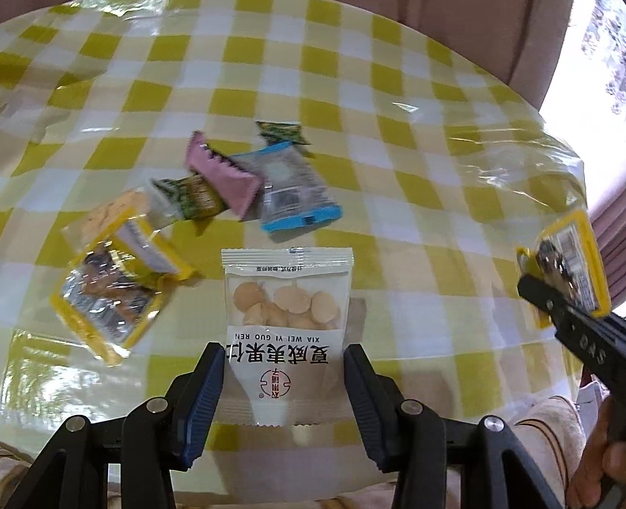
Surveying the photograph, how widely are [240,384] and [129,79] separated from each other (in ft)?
1.254

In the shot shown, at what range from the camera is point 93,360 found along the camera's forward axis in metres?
0.129

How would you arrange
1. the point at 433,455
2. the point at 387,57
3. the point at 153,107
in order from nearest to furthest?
the point at 433,455, the point at 153,107, the point at 387,57

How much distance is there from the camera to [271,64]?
0.336 meters

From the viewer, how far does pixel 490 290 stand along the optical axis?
0.847ft

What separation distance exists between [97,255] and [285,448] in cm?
16.6

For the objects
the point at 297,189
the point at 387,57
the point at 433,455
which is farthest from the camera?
the point at 387,57

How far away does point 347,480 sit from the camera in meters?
0.133

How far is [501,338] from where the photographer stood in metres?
0.228

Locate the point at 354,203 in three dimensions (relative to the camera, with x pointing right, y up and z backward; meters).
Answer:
(0.039, 0.047, -0.268)

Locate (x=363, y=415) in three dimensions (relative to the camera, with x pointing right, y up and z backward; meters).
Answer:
(0.017, -0.050, -0.081)

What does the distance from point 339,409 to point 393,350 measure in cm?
9.6

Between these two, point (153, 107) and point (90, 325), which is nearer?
point (90, 325)

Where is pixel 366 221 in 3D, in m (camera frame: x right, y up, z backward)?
(0.048, 0.029, -0.258)

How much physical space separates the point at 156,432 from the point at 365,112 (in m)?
0.407

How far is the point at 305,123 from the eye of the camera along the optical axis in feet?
1.065

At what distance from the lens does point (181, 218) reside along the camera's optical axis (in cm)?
20.1

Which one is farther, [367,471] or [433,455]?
[367,471]

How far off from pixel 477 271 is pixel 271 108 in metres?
0.295

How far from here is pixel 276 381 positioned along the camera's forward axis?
10.4cm

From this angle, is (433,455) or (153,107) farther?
(153,107)

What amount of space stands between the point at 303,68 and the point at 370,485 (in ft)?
1.487

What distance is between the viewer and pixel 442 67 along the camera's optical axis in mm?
392
